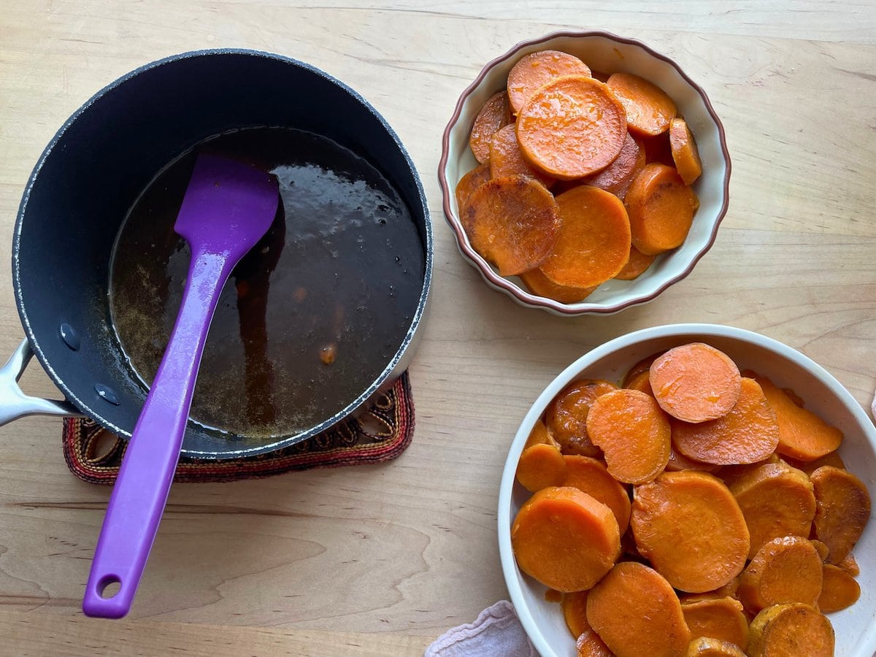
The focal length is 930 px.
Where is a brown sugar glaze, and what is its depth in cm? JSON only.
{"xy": [277, 288], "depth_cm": 52.8}
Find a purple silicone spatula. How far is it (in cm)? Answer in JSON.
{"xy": [166, 406], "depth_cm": 43.5}
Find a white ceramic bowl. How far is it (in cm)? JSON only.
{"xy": [598, 60], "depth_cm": 55.2}
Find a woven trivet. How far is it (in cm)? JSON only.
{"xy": [310, 452], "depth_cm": 53.2}
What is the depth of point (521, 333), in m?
0.55
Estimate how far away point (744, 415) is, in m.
0.51
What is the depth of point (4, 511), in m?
0.54
